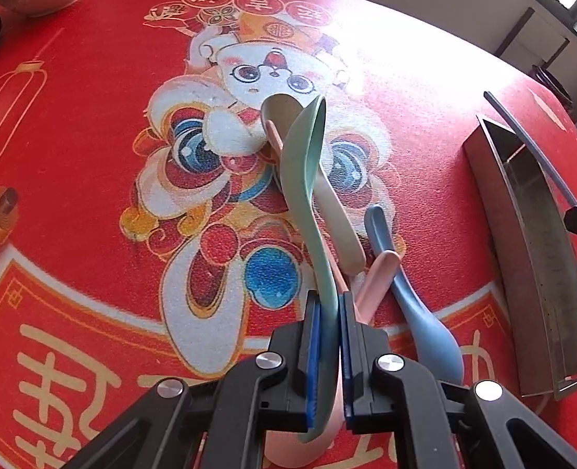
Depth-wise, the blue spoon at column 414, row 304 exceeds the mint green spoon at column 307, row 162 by 7 cm.
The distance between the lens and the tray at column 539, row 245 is 27 cm.
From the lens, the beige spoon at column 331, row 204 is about 20 cm away.
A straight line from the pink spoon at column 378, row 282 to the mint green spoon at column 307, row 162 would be 10 cm long.
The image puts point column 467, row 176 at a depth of 28 cm.
